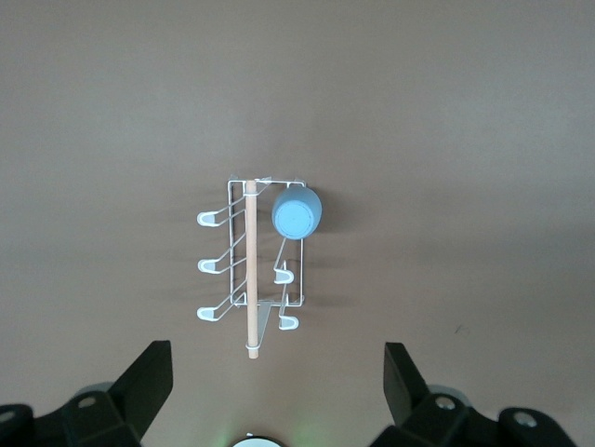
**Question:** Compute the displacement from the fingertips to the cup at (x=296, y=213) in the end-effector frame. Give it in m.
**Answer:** Right by 0.004 m / up by 0.052 m / forward by 0.321 m

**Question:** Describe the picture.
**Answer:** A white wire rack with a wooden bar holds a blue cup on a plain grey-beige surface, with black gripper fingers at the bottom edge.

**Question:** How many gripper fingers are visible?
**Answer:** There are two gripper fingers visible.

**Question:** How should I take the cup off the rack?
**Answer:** Grip it gently and slide it off its prong.

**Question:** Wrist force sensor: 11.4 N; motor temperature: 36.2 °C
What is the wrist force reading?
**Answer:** 11.4 N

